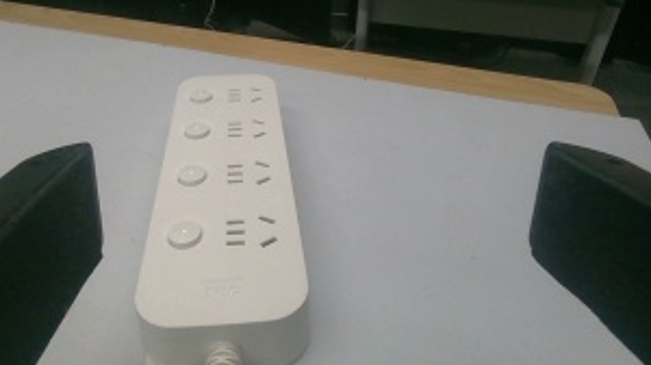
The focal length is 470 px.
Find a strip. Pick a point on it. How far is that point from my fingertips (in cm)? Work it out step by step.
Where the fingertips would meet: pixel (301, 157), depth ≈ 11.2 cm
Strip: pixel (224, 205), depth ≈ 22.5 cm
Ahead = object depth − fingertip depth = 22.5 − 11.2 = 11.3 cm
Right of the fingertips ≈ -2.8 cm
Down from the fingertips ≈ 2.9 cm
Total distance = √(ahead² + right² + down²) = √(11.3² + (-2.8)² + 2.9²) = 12.0 cm
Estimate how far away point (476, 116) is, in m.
0.355
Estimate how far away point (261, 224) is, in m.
0.213
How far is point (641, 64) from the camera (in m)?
2.064
